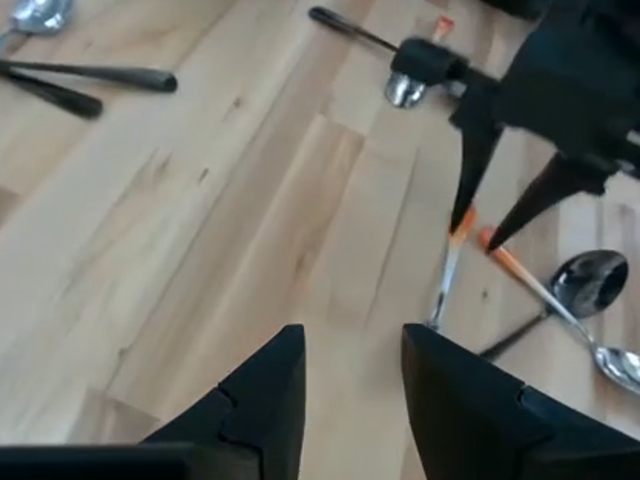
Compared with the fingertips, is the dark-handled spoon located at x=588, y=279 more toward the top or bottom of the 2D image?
top

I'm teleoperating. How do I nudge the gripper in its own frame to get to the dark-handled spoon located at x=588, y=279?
19.2 centimeters to the right, 8.0 centimeters down, 23.7 centimeters forward

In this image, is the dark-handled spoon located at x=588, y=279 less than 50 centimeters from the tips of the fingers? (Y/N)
Y

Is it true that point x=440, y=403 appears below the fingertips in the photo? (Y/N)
Y

